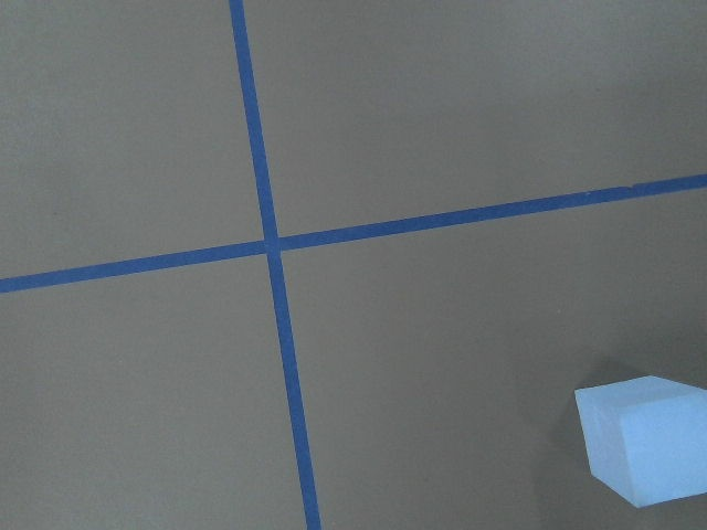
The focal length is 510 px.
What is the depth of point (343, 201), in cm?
36.9
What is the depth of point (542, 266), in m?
0.372
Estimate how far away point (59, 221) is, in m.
0.362
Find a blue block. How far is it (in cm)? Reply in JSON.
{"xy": [644, 424], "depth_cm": 32.5}
